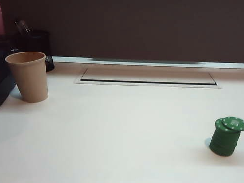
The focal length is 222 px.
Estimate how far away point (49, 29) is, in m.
0.646
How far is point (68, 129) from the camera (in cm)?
41.5
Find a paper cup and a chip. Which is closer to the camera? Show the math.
Paper cup: at (29, 75), depth ≈ 45.5 cm
Chip: at (234, 123), depth ≈ 35.4 cm
Depths: 35.4 < 45.5
Closer: chip
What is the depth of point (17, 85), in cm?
47.3
